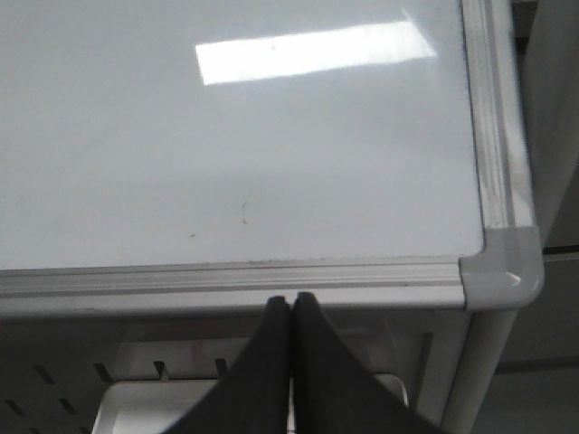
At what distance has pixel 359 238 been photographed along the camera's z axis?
18.3 cm

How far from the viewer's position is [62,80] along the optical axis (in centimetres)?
20.4

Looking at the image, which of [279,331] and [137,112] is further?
[137,112]

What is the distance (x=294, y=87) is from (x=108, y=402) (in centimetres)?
24.6

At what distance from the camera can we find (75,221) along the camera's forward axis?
0.637ft

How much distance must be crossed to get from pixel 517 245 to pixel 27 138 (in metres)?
0.213

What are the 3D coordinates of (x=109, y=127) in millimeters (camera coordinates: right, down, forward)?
(-83, -36, 200)

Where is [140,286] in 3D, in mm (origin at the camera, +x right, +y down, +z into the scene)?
(-62, 32, 180)

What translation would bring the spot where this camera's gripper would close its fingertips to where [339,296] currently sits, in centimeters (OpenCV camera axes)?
(1.7, 0.2, 5.4)

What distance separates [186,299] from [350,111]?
0.107m

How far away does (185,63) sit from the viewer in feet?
0.671

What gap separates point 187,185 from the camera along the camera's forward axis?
19.5 centimetres

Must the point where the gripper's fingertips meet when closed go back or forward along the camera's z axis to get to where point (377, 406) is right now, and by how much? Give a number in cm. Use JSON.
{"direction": "back", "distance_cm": 5.0}

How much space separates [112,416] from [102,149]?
7.79 inches

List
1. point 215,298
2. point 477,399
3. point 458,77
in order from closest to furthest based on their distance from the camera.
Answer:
point 215,298 → point 458,77 → point 477,399

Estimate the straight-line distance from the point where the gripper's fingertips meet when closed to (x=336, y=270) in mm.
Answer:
62

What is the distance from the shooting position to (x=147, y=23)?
0.208 meters

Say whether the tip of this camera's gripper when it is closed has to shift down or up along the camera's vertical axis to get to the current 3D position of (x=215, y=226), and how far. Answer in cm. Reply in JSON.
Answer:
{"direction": "up", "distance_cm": 2.4}

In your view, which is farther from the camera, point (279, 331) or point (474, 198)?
point (474, 198)

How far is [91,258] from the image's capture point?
189mm

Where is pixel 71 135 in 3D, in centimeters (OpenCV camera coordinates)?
(-9.9, -3.2, 20.0)

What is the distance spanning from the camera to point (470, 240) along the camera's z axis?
178 mm

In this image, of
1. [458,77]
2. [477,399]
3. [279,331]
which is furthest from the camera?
[477,399]

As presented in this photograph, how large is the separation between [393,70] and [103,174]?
0.452ft

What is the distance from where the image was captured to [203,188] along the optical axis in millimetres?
194

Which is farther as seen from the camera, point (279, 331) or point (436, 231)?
point (436, 231)

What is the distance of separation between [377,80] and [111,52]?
123 mm
